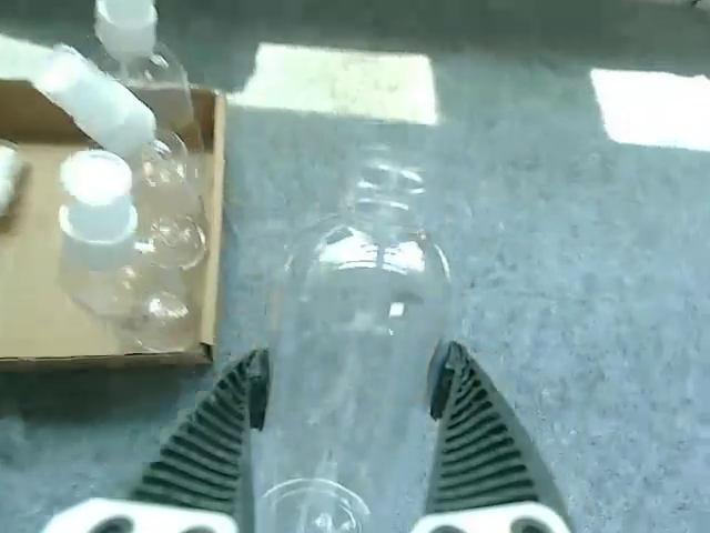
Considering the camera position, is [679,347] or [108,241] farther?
[679,347]

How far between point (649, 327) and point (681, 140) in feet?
0.519

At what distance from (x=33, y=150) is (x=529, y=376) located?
0.316 meters

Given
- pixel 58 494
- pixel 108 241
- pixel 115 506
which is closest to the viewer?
pixel 115 506

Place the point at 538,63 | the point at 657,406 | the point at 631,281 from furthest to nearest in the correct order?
the point at 538,63 > the point at 631,281 > the point at 657,406

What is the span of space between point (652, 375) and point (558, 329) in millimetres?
61

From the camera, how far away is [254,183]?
307 millimetres

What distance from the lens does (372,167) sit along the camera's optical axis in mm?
324

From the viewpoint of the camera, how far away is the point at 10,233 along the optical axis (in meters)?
0.271

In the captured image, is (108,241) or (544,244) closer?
(108,241)

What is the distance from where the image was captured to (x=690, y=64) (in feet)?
1.336

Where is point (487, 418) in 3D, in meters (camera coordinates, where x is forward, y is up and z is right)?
(0.099, -0.030, 0.024)

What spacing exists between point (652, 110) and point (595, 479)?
0.275m

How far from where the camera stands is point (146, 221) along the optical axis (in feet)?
0.939

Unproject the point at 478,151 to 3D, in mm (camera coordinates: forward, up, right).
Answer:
(342, 79, 76)

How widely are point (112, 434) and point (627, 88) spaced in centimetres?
41.6

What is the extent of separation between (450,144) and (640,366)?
7.17 inches

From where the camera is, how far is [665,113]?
0.381 m

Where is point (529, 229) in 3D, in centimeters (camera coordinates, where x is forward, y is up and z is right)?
(32.3, 2.4, 10.4)

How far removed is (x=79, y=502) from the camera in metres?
0.232

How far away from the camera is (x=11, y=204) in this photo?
10.94 inches

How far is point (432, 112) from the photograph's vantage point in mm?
349

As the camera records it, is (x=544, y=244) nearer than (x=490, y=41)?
Yes
